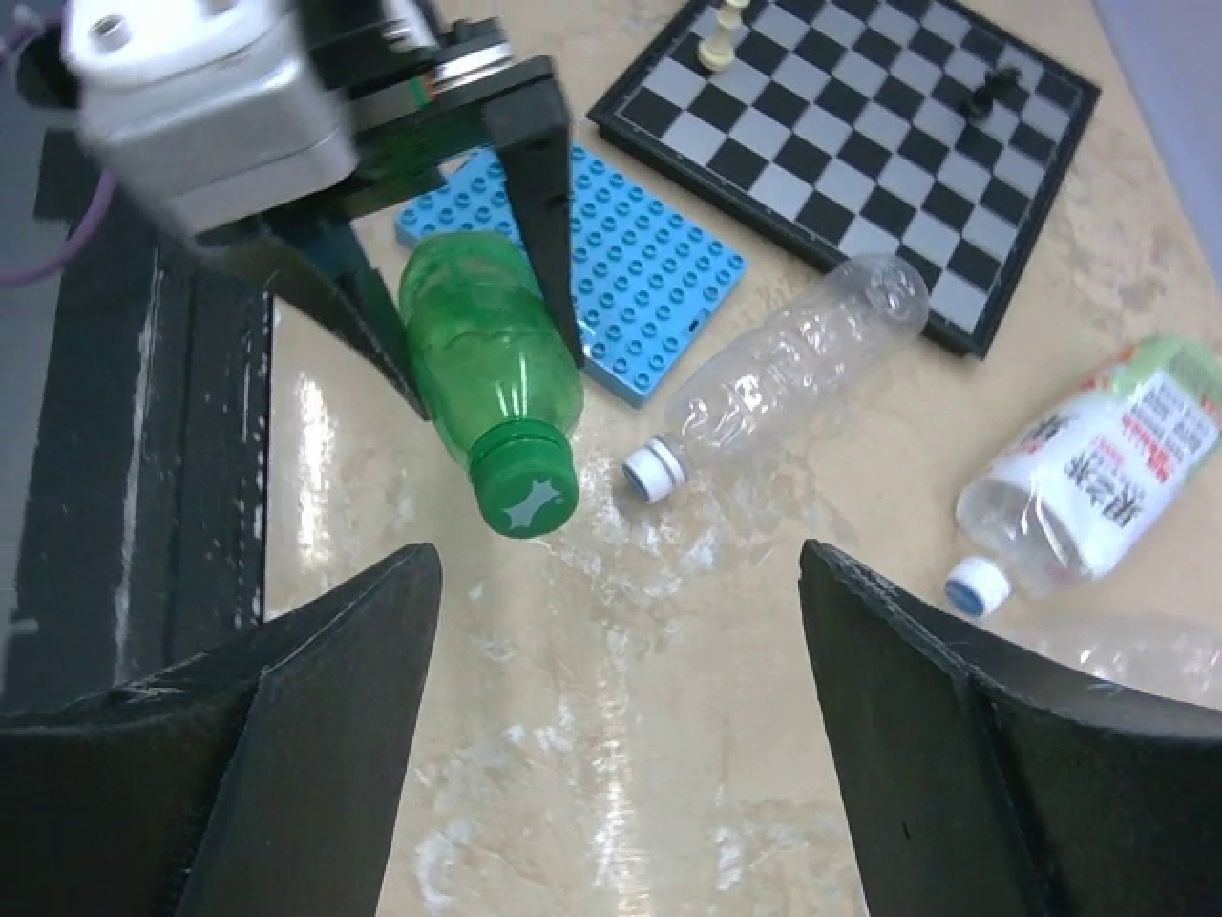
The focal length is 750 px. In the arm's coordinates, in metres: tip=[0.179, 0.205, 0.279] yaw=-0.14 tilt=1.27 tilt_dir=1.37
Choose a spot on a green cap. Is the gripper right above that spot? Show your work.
Green cap: at (524, 478)
Spot straight below the gripper: (527, 691)
Error right in the image ~ -0.017 m
Error up in the image ~ 0.038 m
Image right, in the arm's axes = (cos(yaw), sin(yaw)) = (cos(-0.14), sin(-0.14)) = (0.990, -0.140)
Image up, in the arm's axes = (-sin(yaw), cos(yaw)) = (0.140, 0.990)
Move = error right * image right + error up * image up = -0.017 * (0.990, -0.140) + 0.038 * (0.140, 0.990) = (-0.012, 0.040) m
Target = tip + move = (0.179, 0.205) + (-0.012, 0.040) = (0.167, 0.245) m
Distance to move = sqrt((-0.012)**2 + 0.040**2) = 0.042 m
Lined up (within 0.02 m)? 0.042 >= 0.02, so no
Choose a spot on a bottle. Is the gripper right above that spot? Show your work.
Bottle: at (499, 381)
Spot straight below the gripper: (527, 691)
Error right in the image ~ -0.026 m
Error up in the image ~ 0.075 m
Image right, in the arm's axes = (cos(yaw), sin(yaw)) = (cos(-0.14), sin(-0.14)) = (0.990, -0.140)
Image up, in the arm's axes = (-sin(yaw), cos(yaw)) = (0.140, 0.990)
Move = error right * image right + error up * image up = -0.026 * (0.990, -0.140) + 0.075 * (0.140, 0.990) = (-0.015, 0.078) m
Target = tip + move = (0.179, 0.205) + (-0.015, 0.078) = (0.164, 0.283) m
Distance to move = sqrt((-0.015)**2 + 0.078**2) = 0.079 m
Lined up (within 0.02 m)? 0.079 >= 0.02, so no
